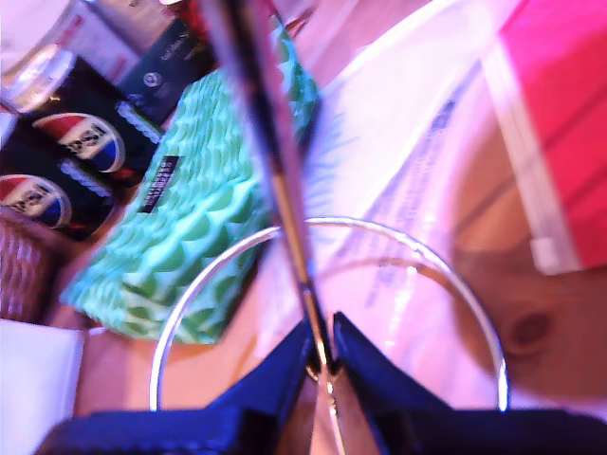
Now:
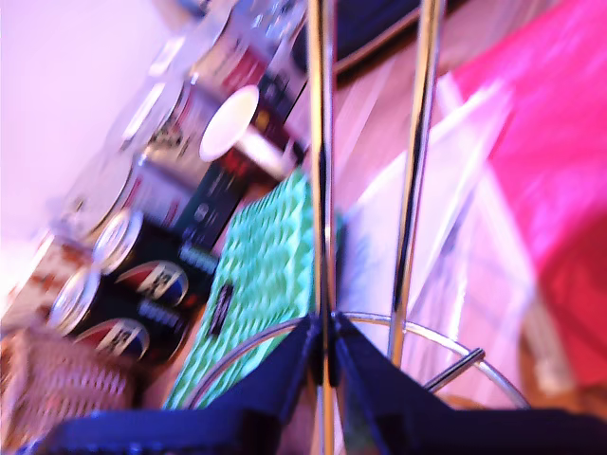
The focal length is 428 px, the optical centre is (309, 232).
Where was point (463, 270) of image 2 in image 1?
[453, 147]
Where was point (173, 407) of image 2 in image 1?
[87, 278]
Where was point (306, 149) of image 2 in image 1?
[286, 24]
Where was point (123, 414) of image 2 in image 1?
on the gripper
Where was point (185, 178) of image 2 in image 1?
[136, 36]
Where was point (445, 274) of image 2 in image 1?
[431, 151]
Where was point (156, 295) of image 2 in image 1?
[83, 152]
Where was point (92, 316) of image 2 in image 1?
[0, 161]
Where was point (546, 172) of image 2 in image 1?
[568, 46]
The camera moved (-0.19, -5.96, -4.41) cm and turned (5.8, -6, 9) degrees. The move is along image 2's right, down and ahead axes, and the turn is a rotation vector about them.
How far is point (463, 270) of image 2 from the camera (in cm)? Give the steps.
Same point in image 1: (453, 147)
Lens distortion: small
Without the rotation = (453, 147) rotated by (-5.8, 6, -9) degrees = (489, 163)
Parallax in y = 163 - 270 = -107 px
Pixels from centre = 163 - 232 = -69 px
Depth = (focal length * move down - pixels from centre * move ahead) / parallax = (428 * (-5.96) - (-69) * (-4.41)) / (-107) = (-2550.88 - 304.29) / (-107) = -2855.17 / (-107) = 26.7 cm
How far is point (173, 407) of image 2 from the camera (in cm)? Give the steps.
Same point in image 1: (87, 278)
Lens distortion: small
Without the rotation = (87, 278) rotated by (-5.8, 6, -9) degrees = (150, 349)
Parallax in y = 349 - 407 = -58 px
Pixels from centre = 349 - 232 = 117 px
Depth = (focal length * move down - pixels from centre * move ahead) / parallax = (428 * (-5.96) - 117 * (-4.41)) / (-58) = (-2550.88 - (-515.97)) / (-58) = -2034.91 / (-58) = 35.1 cm
